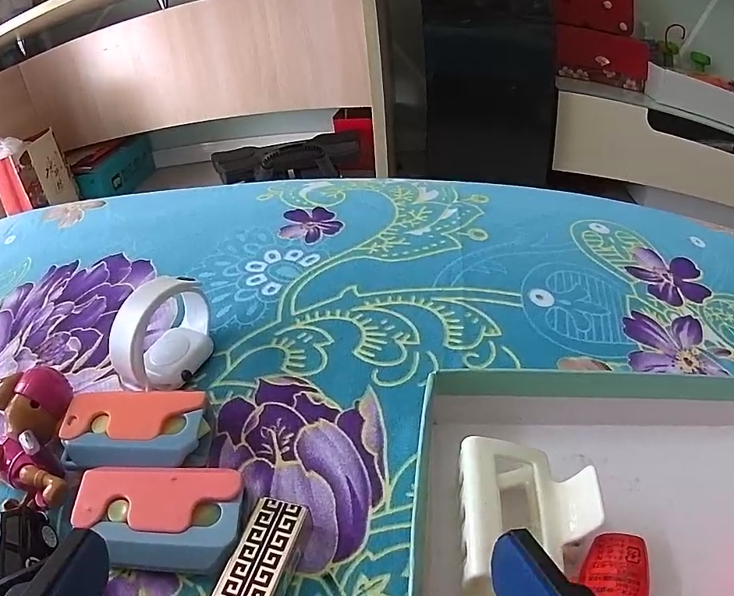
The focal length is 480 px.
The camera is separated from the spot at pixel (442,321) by 25.2 cm.
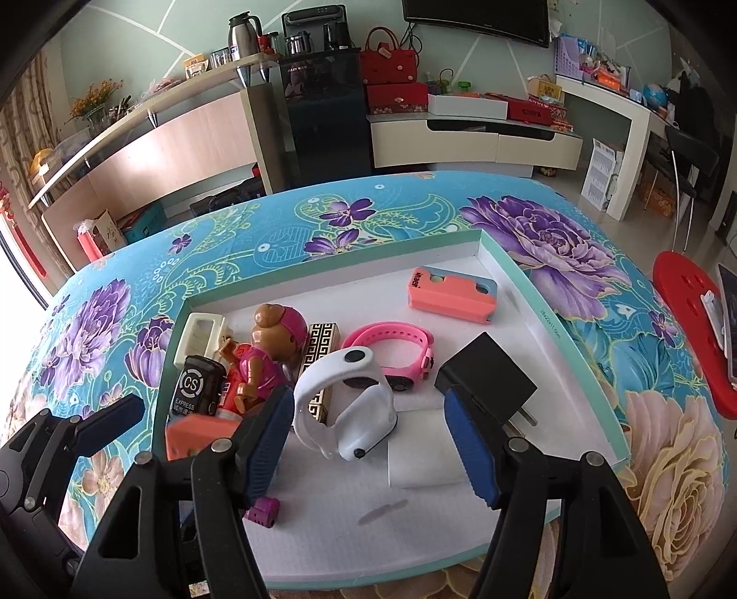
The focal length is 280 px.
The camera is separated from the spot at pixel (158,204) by 132.3 cm.
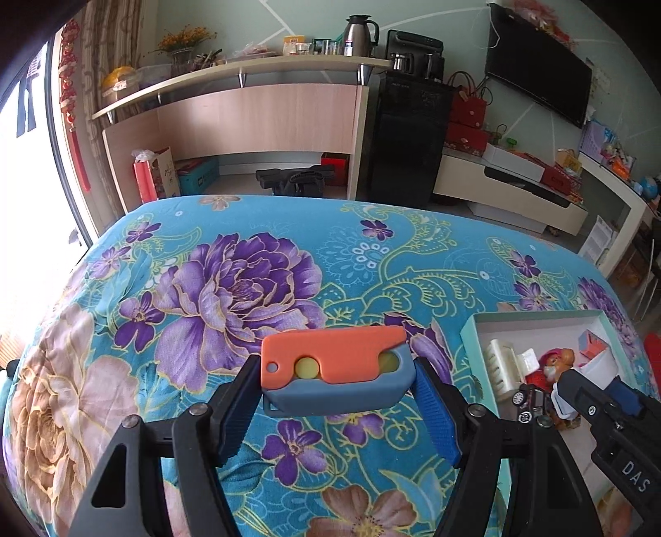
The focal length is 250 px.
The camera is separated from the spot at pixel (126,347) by 18.6 cm.
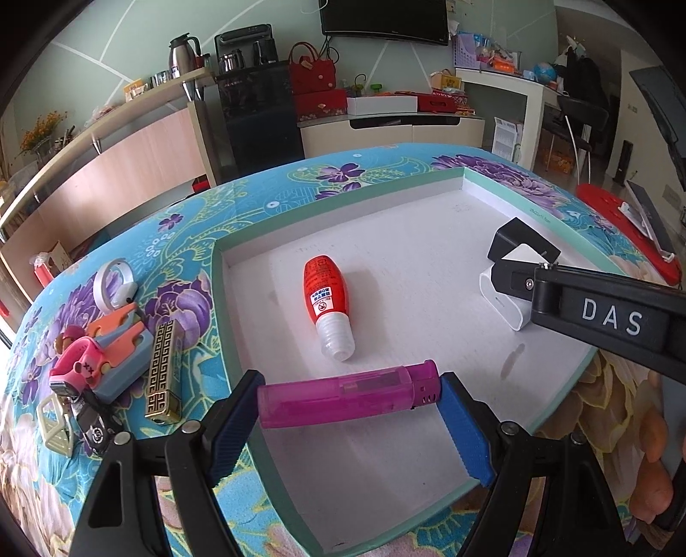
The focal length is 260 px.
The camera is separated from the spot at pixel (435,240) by 21.8 cm.
